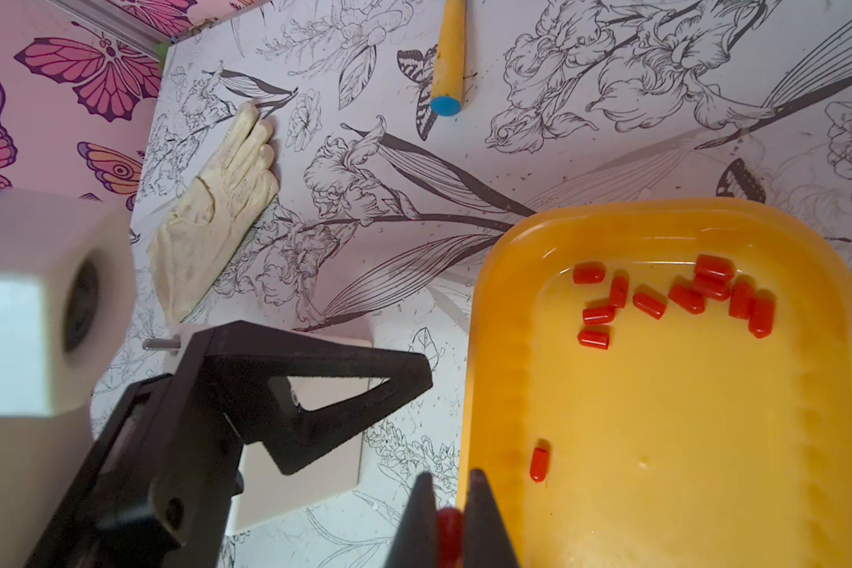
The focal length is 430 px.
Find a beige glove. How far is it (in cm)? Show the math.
Location: (234, 187)
Edges: (157, 297), (271, 132)
Size in pixels = √((271 − 157)² + (297 − 132)²) = 201 px
Physical size ≈ 24.6 cm
Depth = focal length × physical size ÷ size in pixels = 430 × 24.6 ÷ 201 = 52.6 cm
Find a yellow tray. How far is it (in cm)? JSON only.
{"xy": [701, 524], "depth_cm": 22.2}
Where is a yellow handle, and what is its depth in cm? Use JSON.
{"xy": [449, 64], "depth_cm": 34.0}
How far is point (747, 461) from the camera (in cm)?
21.7
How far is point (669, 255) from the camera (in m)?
0.247
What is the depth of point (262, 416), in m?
0.165
